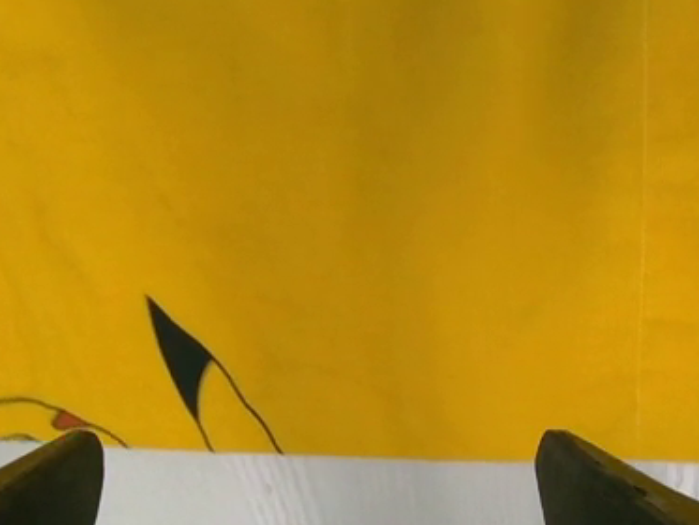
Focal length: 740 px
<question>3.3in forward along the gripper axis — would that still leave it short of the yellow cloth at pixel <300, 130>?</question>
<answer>Yes.</answer>
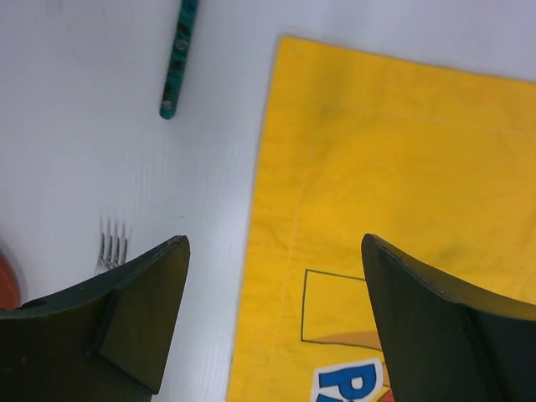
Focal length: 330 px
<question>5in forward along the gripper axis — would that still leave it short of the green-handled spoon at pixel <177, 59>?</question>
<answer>Yes.</answer>
